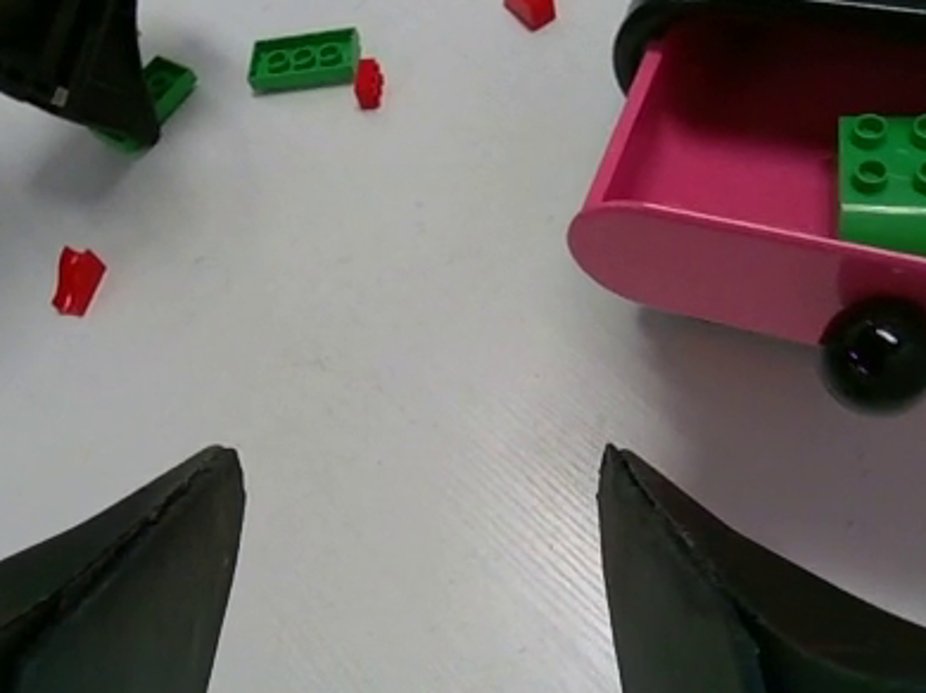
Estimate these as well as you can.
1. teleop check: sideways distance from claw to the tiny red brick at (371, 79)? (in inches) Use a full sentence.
For the fingers to line up with the tiny red brick at (371, 79), the hand should shift 1.8 inches to the left.
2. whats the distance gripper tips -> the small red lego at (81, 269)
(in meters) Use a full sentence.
The Euclidean distance from the gripper fingertips to the small red lego at (81, 269) is 0.406 meters.
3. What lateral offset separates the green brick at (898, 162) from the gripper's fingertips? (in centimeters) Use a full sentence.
With respect to the gripper tips, the lateral displacement of the green brick at (898, 162) is 13.0 centimeters to the right.
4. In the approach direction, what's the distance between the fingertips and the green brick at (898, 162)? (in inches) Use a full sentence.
Only counting the approach direction, the green brick at (898, 162) is forward of the fingertip plane by 5.1 inches.
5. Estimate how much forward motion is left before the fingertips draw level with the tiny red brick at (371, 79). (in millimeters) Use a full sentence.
Measured along the approach axis, the fingertips are short of the tiny red brick at (371, 79) by 371 millimeters.
